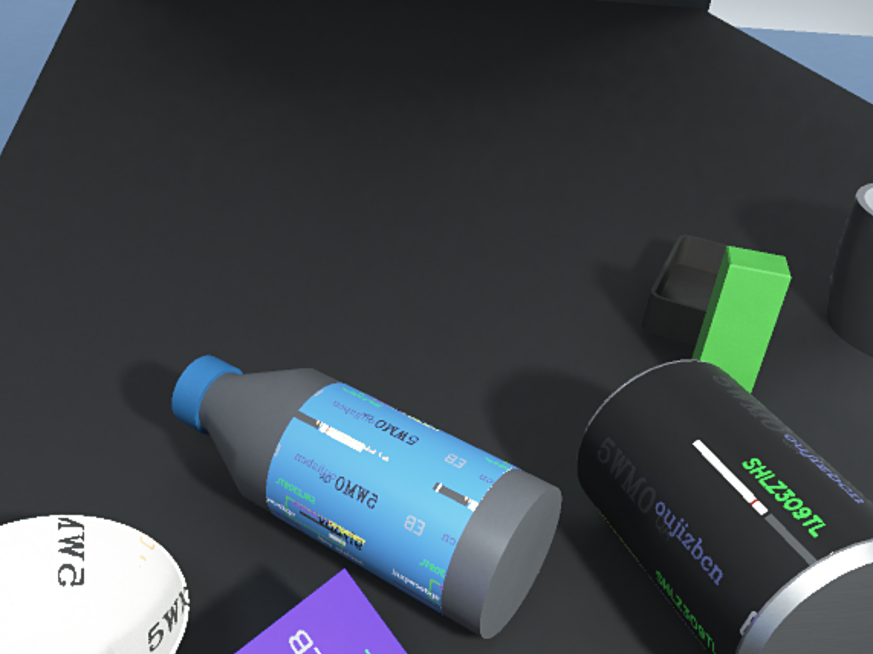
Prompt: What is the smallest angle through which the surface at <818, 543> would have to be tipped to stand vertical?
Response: 65 degrees

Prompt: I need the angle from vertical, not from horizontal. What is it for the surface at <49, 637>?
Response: 88 degrees

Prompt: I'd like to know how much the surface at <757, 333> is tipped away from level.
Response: 90 degrees

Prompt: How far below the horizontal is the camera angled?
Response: 30 degrees

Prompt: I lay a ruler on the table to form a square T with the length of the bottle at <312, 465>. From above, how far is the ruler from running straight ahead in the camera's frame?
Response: 32 degrees

